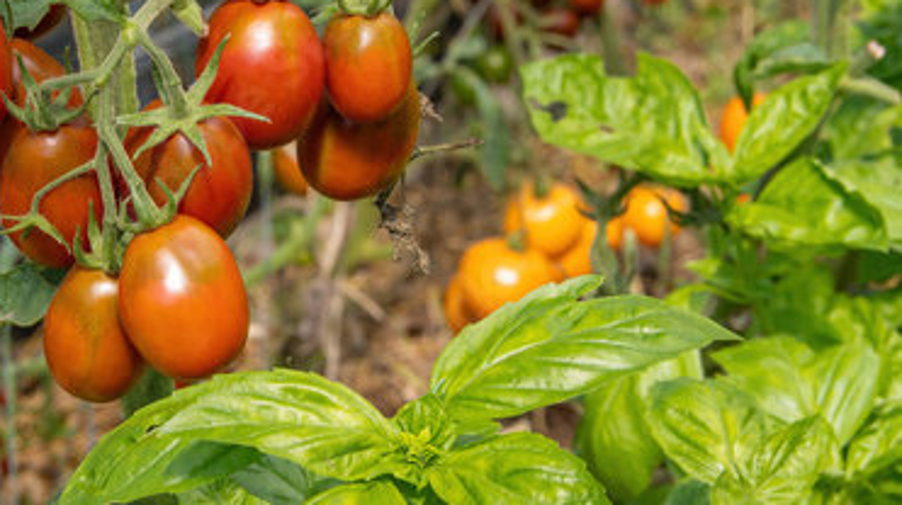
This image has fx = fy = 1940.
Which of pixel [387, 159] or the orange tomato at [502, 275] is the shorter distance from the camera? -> In the depth comparison of pixel [387, 159] and the orange tomato at [502, 275], the closer one is pixel [387, 159].
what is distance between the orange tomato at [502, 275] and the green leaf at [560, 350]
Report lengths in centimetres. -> The Euclidean distance from the orange tomato at [502, 275] to the green leaf at [560, 350] measures 45.6 cm.
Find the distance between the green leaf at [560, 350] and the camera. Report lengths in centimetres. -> The depth at the green leaf at [560, 350] is 64.5 cm.
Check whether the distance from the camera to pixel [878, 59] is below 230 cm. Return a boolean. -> true
